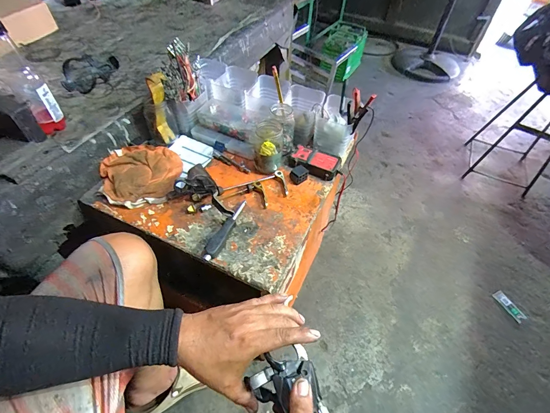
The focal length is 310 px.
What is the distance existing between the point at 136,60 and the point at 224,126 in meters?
0.35

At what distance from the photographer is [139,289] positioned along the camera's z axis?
1.575ft

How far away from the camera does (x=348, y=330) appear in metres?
0.94

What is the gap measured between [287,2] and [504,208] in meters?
1.18

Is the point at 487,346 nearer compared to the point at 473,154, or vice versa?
the point at 487,346

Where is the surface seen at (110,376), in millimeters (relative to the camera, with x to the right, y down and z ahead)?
(-217, 223, 405)

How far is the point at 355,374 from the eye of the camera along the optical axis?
2.831ft

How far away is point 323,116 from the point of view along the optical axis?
694mm

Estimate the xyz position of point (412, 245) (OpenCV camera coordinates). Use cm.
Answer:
(50.7, 14.3, 113.4)

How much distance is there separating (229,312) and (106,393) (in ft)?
0.62

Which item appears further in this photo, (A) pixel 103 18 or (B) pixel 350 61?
(B) pixel 350 61

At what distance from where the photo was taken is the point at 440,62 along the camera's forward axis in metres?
1.93

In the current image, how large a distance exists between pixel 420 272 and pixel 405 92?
119.2 cm

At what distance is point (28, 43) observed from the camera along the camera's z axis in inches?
34.39

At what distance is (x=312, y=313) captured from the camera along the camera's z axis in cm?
95.7

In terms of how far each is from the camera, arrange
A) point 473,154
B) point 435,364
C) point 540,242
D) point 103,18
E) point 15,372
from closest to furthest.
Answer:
point 15,372, point 435,364, point 103,18, point 540,242, point 473,154

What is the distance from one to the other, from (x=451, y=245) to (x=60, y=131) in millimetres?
1239

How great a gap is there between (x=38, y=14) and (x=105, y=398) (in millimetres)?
938

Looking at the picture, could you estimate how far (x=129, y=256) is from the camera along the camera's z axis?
0.46 metres

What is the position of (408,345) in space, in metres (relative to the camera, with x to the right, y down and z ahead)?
(0.396, 0.412, 0.913)

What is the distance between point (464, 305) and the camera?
1.00 m

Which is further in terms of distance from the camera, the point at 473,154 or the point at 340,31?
the point at 340,31

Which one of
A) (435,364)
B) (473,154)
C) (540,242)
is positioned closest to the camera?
(435,364)
